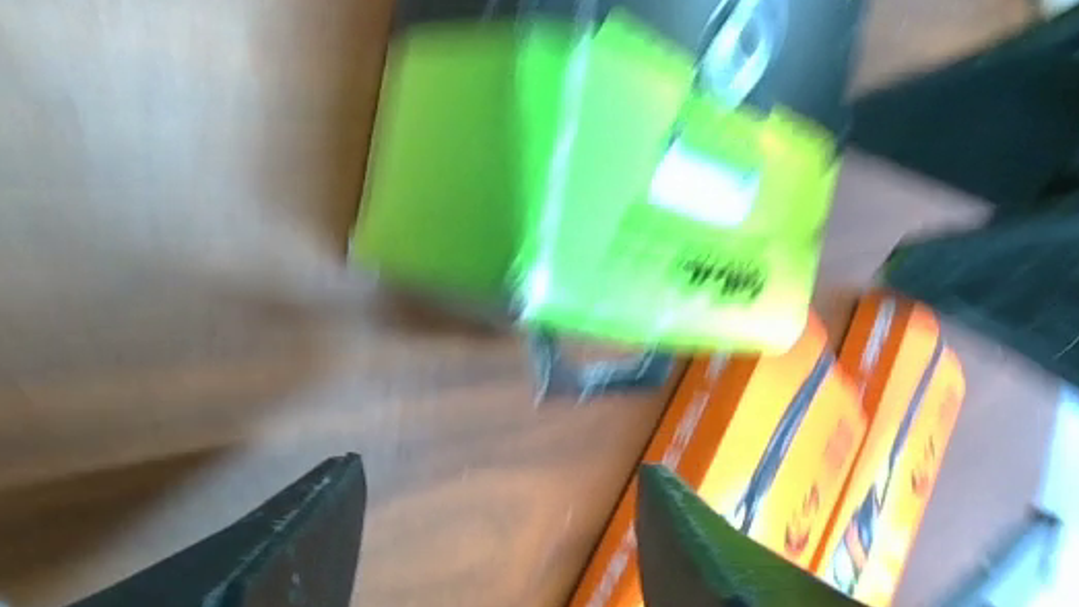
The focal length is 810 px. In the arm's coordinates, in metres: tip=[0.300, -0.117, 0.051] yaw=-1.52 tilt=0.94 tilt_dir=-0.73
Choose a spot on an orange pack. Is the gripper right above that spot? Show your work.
Orange pack: pixel (760, 430)
Spot straight below the gripper: (370, 422)
Gap right in the picture ≈ 0.131 m
Gap up in the picture ≈ -0.028 m
Picture right, in the arm's axes = (cos(yaw), sin(yaw)) = (cos(-1.52), sin(-1.52)) = (0.051, -0.999)
Picture up, in the arm's axes = (-sin(yaw), cos(yaw)) = (0.999, 0.051)
Move = gap right · picture right + gap up · picture up = 0.131 · (0.051, -0.999) + (-0.028) · (0.999, 0.051) = (-0.021, -0.132) m
Target = tip + move = (0.300, -0.117) + (-0.021, -0.132) = (0.279, -0.249) m
Distance to move = √((-0.021)² + (-0.132)²) = 0.134 m
Lined up (within 0.02 m)? 0.134 ≥ 0.02, so no
